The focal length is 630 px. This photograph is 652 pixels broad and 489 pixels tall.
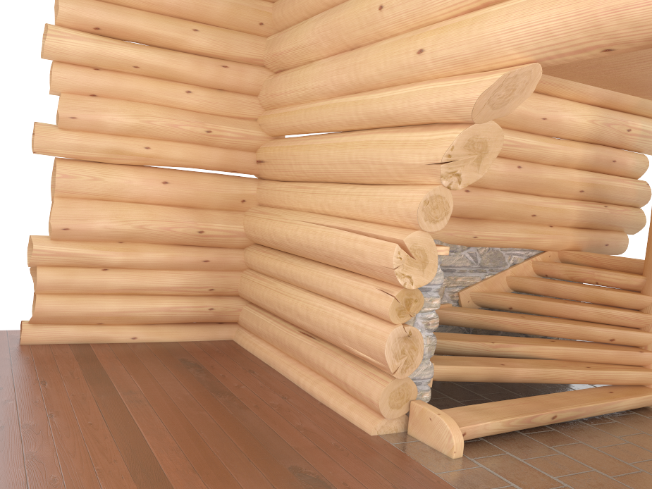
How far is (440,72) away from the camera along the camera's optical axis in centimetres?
453

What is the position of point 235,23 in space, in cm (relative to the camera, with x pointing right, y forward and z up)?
(-104, 707, 252)

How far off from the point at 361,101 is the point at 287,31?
1.94 metres

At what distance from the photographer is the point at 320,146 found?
6028 millimetres

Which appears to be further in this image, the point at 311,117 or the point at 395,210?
the point at 311,117

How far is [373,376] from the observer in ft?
16.6

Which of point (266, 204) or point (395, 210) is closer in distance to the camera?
point (395, 210)

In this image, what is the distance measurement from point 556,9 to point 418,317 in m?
2.51

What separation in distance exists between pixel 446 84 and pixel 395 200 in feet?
3.30

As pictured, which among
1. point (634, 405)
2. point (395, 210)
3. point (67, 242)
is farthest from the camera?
point (67, 242)

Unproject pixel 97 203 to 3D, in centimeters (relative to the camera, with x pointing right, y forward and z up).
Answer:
(-245, 665, 44)

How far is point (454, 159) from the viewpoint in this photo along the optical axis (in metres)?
4.53

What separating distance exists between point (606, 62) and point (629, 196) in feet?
11.6

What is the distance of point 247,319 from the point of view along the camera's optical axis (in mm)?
7331

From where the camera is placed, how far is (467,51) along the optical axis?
419 centimetres

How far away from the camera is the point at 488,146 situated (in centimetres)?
457

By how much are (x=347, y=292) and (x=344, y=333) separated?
1.16 ft

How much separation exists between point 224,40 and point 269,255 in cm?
248

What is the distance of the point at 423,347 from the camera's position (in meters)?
5.08

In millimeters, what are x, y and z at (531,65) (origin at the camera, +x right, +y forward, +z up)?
(1263, 3846, 1101)

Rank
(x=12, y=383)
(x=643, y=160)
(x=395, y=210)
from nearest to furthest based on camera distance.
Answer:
(x=395, y=210) → (x=12, y=383) → (x=643, y=160)

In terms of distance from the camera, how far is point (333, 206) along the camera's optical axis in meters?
5.86

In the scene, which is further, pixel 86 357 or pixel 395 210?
pixel 86 357
